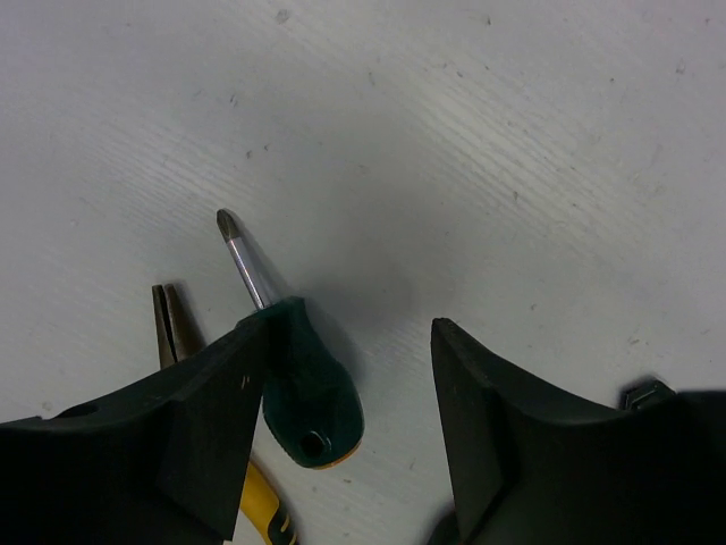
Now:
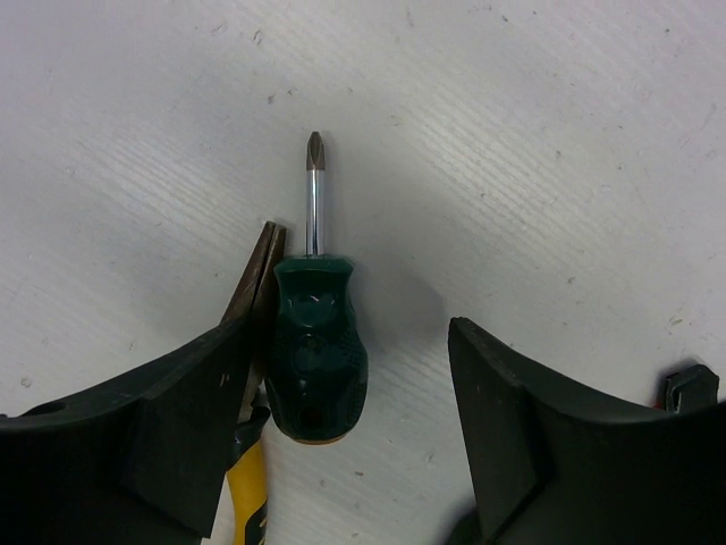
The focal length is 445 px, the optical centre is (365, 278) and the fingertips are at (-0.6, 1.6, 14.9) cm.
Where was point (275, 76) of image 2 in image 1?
[250, 134]
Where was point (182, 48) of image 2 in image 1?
[165, 112]
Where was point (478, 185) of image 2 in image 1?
[442, 225]
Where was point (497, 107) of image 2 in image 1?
[457, 154]
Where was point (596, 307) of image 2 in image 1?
[557, 330]
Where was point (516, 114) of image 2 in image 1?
[476, 159]
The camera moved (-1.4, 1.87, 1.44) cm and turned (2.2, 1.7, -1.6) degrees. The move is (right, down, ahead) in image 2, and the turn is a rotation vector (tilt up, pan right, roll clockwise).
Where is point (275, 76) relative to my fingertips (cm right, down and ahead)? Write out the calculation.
Match in image 1: (250, 134)
Lens distortion: small
Corrected for the turn = (250, 134) rotated by (-2.2, -1.7, 1.6) degrees = (241, 148)
Parallax in y = 148 - 76 = 72 px
Pixels from centre = 148 - 278 = -130 px
Depth = (focal length * move down - pixels from centre * move ahead) / parallax = (445 * 1.87 - (-130) * 1.44) / 72 = (832.15 - (-187.2)) / 72 = 1019.35 / 72 = 14.2 cm
Right of the camera = (x - centre x) * depth / focal length = (275 - 365) * 14.2 / 445 = -2.9 cm
Down from the camera = (y - centre y) * depth / focal length = (76 - 278) * 14.2 / 445 = -6.4 cm
From the fingertips = (right, down, depth) - fingertips = (-2.9, -6.4, 14.2) - (-0.6, 1.6, 14.9) = (-2.3, -8.0, -0.7) cm
Between the fingers? no
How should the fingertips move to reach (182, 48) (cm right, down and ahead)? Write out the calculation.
Match in image 1: (165, 112)
Lens distortion: small
Corrected for the turn = (165, 112) rotated by (-2.2, -1.7, 1.6) degrees = (156, 123)
Parallax in y = 123 - 48 = 75 px
Pixels from centre = 123 - 278 = -155 px
Depth = (focal length * move down - pixels from centre * move ahead) / parallax = (445 * 1.87 - (-155) * 1.44) / 75 = (832.15 - (-223.2)) / 75 = 1055.35 / 75 = 14.1 cm
Right of the camera: about -5.9 cm
Down from the camera: about -7.4 cm
From the fingertips = (right, down, depth) - fingertips = (-5.9, -7.4, 14.1) - (-0.6, 1.6, 14.9) = (-5.3, -9.0, -0.8) cm
Between the fingers? no
